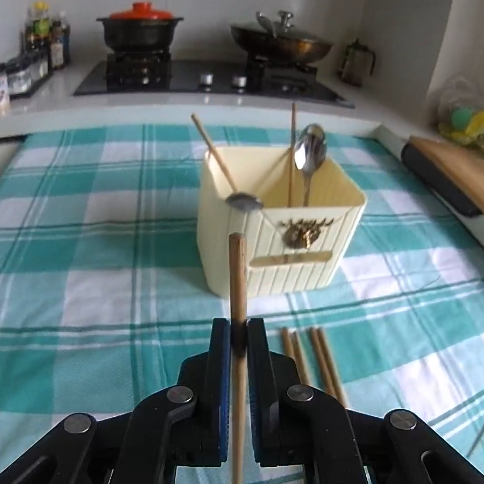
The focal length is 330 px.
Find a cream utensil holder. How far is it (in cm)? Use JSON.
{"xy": [296, 248], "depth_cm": 33.6}
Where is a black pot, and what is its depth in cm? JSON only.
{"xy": [122, 34], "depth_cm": 72.8}
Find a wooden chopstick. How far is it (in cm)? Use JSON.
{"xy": [218, 153], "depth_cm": 36.9}
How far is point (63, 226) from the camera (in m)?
0.42
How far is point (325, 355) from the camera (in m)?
0.33
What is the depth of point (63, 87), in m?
0.73
